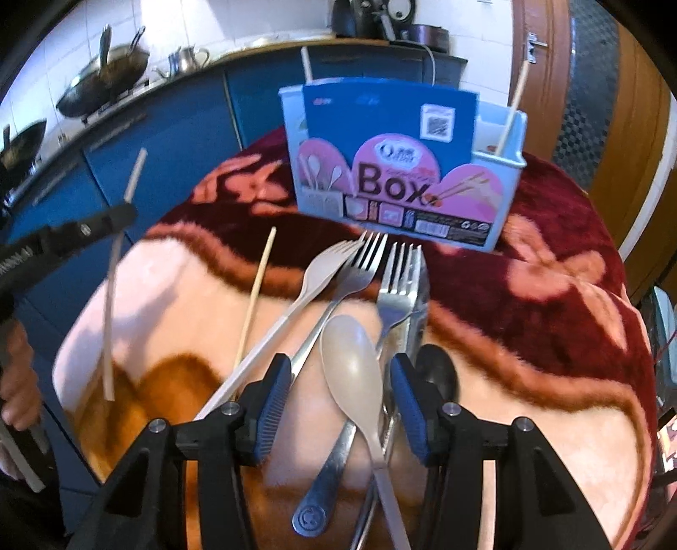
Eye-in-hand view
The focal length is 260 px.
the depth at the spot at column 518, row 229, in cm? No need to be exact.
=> about 21 centimeters
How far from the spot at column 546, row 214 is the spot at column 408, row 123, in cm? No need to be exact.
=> about 21 centimeters
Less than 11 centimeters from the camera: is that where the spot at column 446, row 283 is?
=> no
